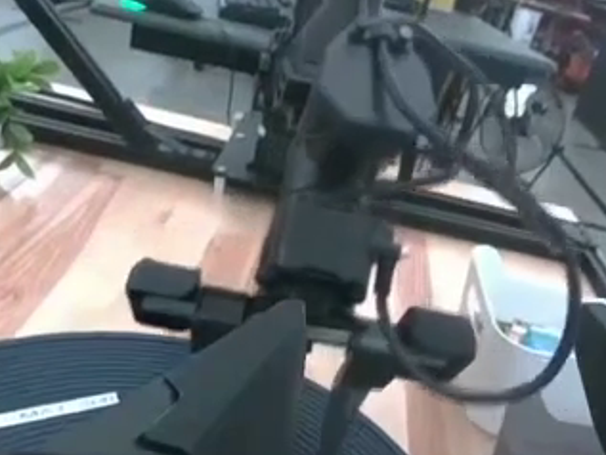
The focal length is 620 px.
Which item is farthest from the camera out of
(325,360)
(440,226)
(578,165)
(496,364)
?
(578,165)

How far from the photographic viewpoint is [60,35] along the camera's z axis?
24.32 inches

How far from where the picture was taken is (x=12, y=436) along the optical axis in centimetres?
34.8

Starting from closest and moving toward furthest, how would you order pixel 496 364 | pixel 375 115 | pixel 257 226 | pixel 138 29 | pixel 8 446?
pixel 375 115, pixel 8 446, pixel 496 364, pixel 257 226, pixel 138 29

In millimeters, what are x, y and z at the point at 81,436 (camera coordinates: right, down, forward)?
(-22, 21, 65)

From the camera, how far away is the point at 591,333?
95 millimetres

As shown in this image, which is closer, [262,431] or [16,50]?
[262,431]

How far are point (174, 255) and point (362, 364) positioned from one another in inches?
10.40

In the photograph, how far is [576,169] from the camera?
12.392 ft

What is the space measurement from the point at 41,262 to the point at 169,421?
0.460 meters

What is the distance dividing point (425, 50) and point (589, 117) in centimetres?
451.9

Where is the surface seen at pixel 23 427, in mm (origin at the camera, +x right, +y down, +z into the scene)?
(-148, 107, 355)

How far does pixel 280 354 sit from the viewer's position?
8.7 centimetres

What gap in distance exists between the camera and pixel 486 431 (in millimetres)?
418

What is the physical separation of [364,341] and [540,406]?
119 mm

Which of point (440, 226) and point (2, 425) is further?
point (440, 226)

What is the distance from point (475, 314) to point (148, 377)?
0.225m

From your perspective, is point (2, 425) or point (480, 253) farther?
point (480, 253)

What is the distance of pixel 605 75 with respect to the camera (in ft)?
13.662

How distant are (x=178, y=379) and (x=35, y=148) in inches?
24.85

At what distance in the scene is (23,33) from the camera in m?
0.669

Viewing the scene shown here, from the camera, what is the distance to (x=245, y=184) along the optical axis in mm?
649

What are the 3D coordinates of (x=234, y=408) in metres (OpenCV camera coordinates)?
(-0.008, 0.020, 0.072)
